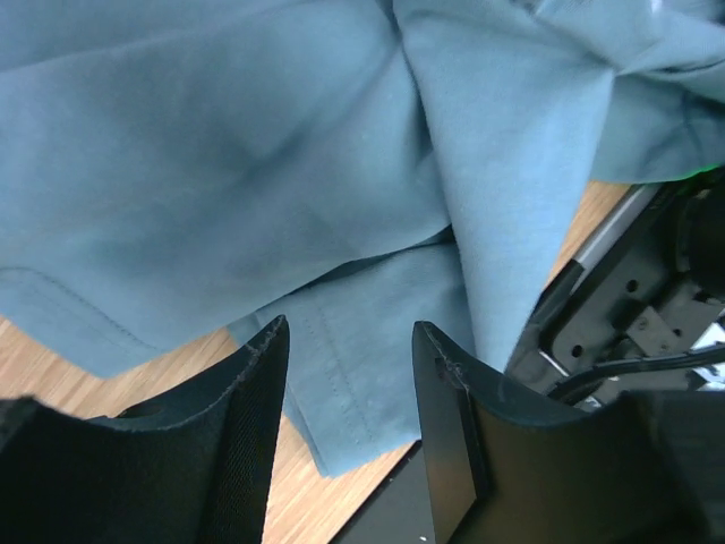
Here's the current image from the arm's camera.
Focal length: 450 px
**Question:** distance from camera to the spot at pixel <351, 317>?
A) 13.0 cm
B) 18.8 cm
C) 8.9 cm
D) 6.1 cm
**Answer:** B

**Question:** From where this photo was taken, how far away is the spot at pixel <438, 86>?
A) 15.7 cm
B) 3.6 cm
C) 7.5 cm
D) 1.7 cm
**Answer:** A

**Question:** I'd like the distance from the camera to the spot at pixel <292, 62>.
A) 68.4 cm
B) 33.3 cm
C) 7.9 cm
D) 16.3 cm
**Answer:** D

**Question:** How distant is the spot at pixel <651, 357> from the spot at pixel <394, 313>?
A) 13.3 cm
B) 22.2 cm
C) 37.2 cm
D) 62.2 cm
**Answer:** A

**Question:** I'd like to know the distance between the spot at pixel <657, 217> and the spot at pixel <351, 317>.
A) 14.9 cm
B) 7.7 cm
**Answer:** A

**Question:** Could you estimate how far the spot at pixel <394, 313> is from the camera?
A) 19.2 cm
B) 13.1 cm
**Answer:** A

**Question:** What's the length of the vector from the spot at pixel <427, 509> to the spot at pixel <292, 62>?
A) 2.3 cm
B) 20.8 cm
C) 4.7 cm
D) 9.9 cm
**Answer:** B

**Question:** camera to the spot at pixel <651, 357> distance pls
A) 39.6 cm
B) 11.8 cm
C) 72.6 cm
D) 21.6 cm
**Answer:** D

